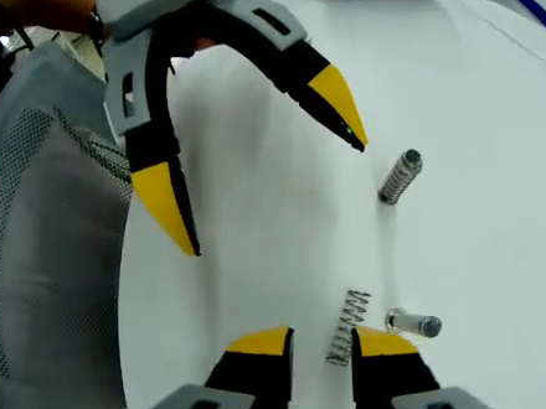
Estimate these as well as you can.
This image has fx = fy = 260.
* **the bare pin seen at column 415, row 325 depth (from camera) (millimeters):** 107
* **point column 456, row 109 distance to camera (millimeters):** 206
* **measured depth of point column 200, row 153 (millimeters):** 219
* **Euclidean distance the bare pin seen at column 415, row 325 to point column 140, row 378 (millimeters):** 203
* **distance from camera to point column 417, row 70 (millimeters):** 231
